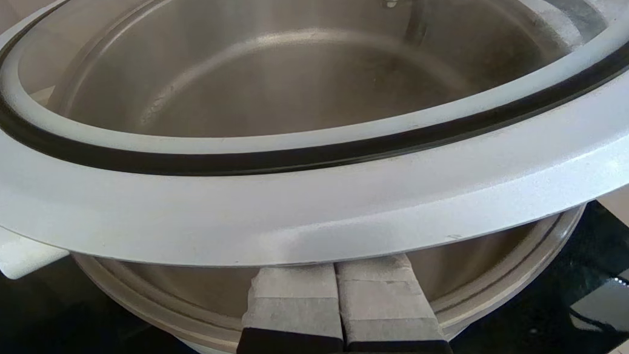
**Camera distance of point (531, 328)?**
276 mm

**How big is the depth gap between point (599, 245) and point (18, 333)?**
51 mm

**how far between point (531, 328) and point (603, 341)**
46 mm

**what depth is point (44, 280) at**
284 mm

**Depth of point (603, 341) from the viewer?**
273 mm

